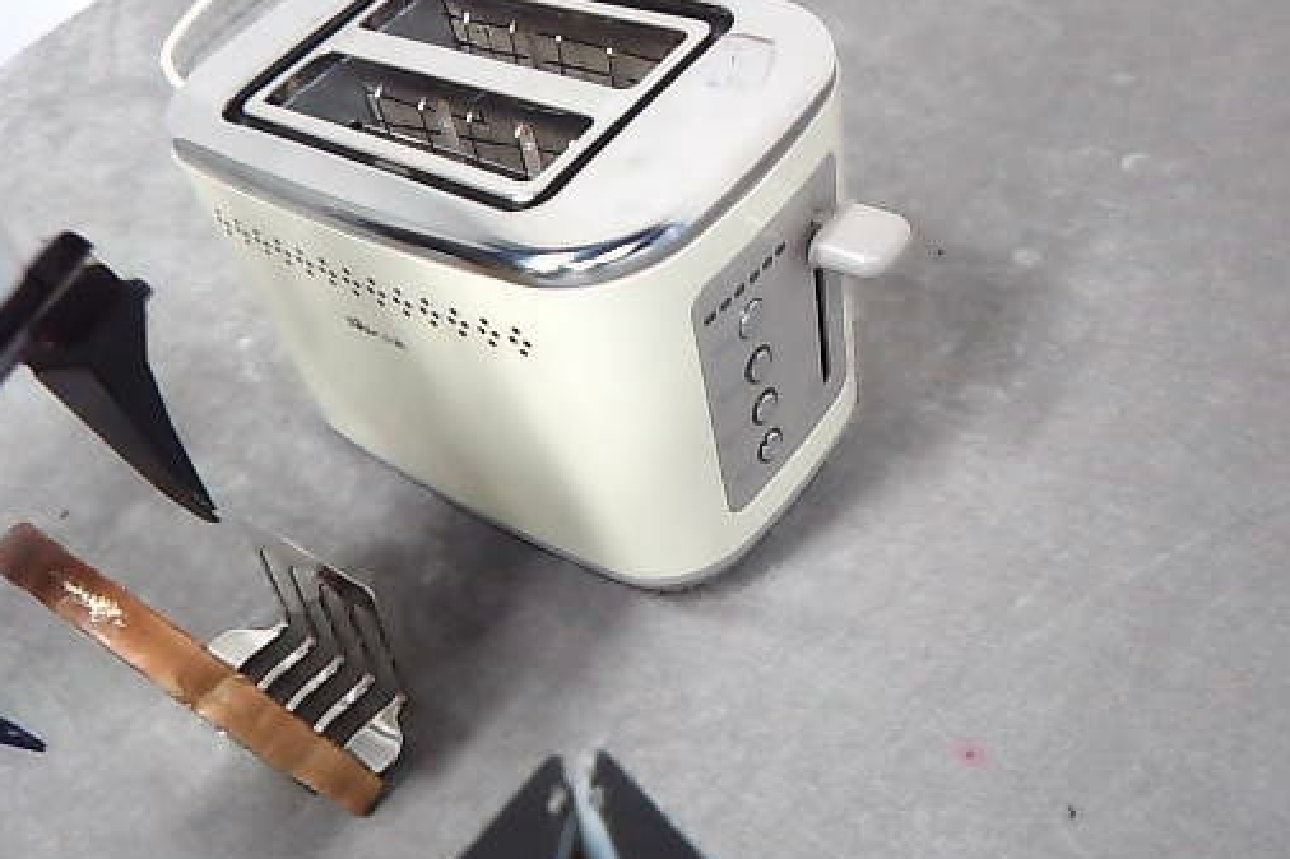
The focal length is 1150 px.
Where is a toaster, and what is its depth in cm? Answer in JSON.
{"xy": [531, 235], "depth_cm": 34.7}
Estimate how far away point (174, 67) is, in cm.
86.5
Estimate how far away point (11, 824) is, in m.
0.486
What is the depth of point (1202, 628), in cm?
41.7
